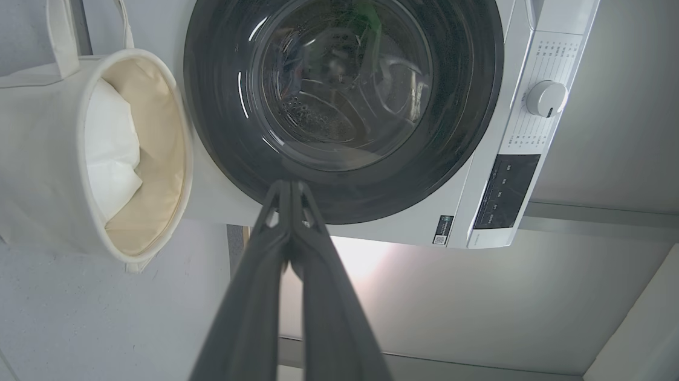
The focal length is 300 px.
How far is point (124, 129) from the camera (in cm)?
53.8
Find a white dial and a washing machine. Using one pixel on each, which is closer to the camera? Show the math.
White dial: pixel (548, 95), depth ≈ 43.7 cm
Washing machine: pixel (373, 61), depth ≈ 48.7 cm
Compare the depths: 43.7 < 48.7
Closer to the camera: white dial
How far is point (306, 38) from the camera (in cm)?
49.3
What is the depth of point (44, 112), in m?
0.311
